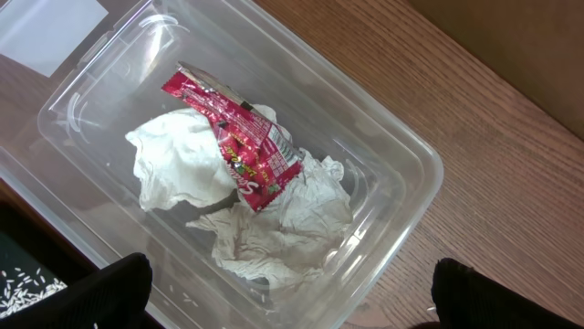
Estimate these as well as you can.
Operator: The distance from the gripper fingertips to the red wrapper located at (260,155) is what, in cm? Answer in JSON.
Robot: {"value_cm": 16.1}
